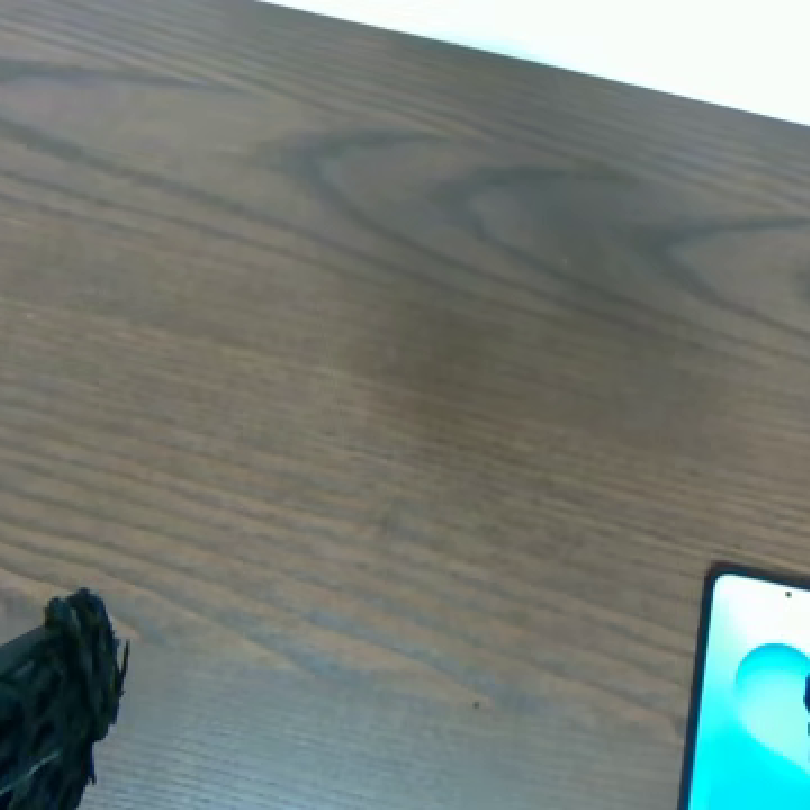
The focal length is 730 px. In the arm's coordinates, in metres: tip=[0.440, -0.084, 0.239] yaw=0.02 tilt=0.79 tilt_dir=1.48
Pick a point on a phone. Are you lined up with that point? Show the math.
Phone: pixel (770, 610)
Going straight down, the gripper lands at: (398, 654)
Offset right in the picture ≈ 0.172 m
Offset up in the picture ≈ 0.021 m
Picture right, in the arm's axes = (cos(yaw), sin(yaw)) = (cos(0.02), sin(0.02)) = (1.000, 0.020)
Picture up, in the arm's axes = (-sin(yaw), cos(yaw)) = (-0.020, 1.000)
Move = offset right × picture right + offset up × picture up = 0.172 × (1.000, 0.020) + 0.021 × (-0.020, 1.000) = (0.172, 0.024) m
Goal = tip + move = (0.440, -0.084) + (0.172, 0.024) = (0.612, -0.060) m
Length of the move = √(0.172² + 0.024²) = 0.174 m
Lined up (within 0.02 m)? 0.174 ≥ 0.02, so no
